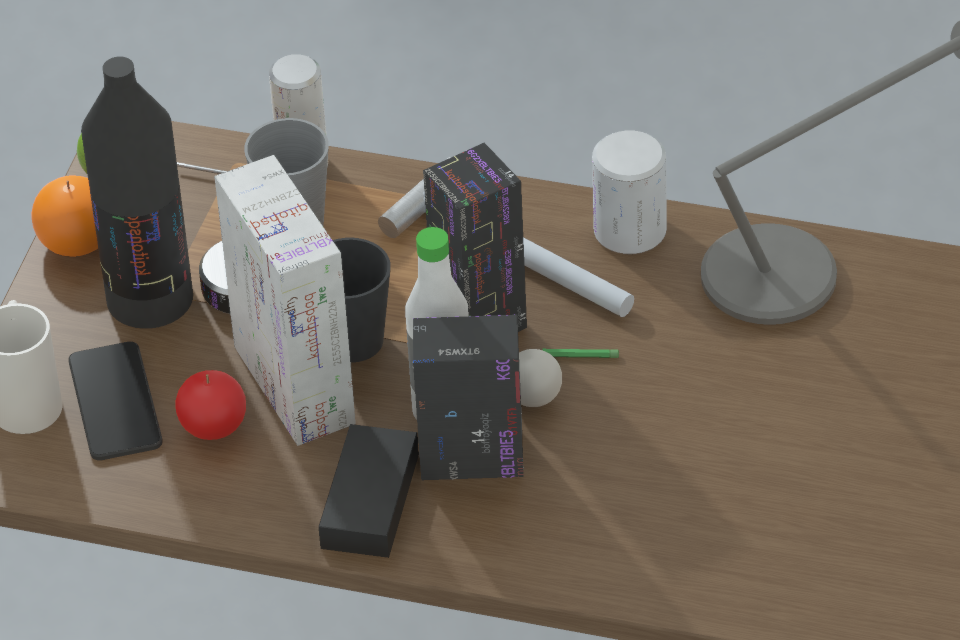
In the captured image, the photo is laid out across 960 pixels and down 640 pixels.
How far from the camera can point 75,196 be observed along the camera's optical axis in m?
3.918

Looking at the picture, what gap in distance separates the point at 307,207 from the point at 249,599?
116.6 cm

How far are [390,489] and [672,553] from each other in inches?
10.78

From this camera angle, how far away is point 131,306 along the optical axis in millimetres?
3868

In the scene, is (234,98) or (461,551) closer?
(461,551)

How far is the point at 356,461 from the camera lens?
3707 mm

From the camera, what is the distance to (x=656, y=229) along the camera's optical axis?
3923 mm

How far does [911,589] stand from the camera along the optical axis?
142.19 inches

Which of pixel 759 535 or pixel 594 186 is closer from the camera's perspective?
pixel 759 535

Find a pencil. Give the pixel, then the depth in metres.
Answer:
(583, 353), 3.833 metres

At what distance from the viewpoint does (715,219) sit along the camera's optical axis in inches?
156.28

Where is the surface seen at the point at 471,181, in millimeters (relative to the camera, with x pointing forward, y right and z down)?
(3725, -8, -133)

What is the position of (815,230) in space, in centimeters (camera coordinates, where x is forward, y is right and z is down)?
(395.3, 34.2, -9.1)

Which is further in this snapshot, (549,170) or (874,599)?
(549,170)

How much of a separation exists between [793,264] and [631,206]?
173 mm

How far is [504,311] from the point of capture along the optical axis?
3832mm

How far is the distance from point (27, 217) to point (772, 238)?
158.6 cm

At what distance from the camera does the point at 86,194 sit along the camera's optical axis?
3.922m

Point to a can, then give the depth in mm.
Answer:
[629,192], 3871 mm
